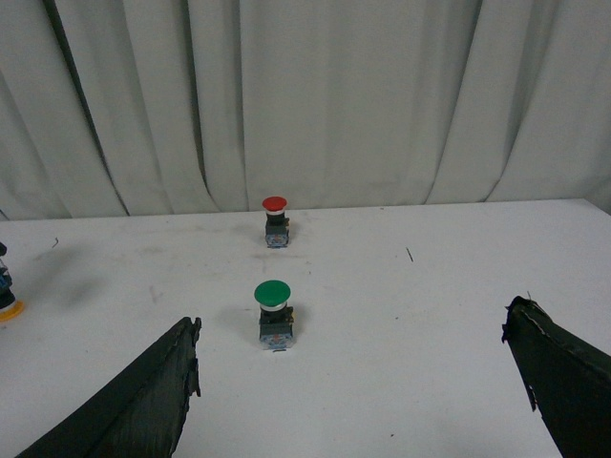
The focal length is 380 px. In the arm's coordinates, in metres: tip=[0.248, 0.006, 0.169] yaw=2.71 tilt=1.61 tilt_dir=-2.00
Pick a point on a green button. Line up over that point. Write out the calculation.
Green button: pixel (272, 324)
Spot straight below the gripper: below the picture
Error right in the picture ≈ -0.052 m
Error up in the picture ≈ 0.239 m
Picture right, in the arm's axes = (cos(yaw), sin(yaw)) = (cos(2.71), sin(2.71)) = (-0.908, 0.418)
Picture up, in the arm's axes = (-sin(yaw), cos(yaw)) = (-0.418, -0.908)
Move = error right × picture right + error up × picture up = -0.052 × (-0.908, 0.418) + 0.239 × (-0.418, -0.908) = (-0.053, -0.239) m
Target = tip + move = (0.248, 0.006) + (-0.053, -0.239) = (0.195, -0.233) m
Distance to move = √((-0.053)² + (-0.239)²) = 0.245 m
Lined up before the move (within 0.02 m)? 0.245 ≥ 0.02, so no
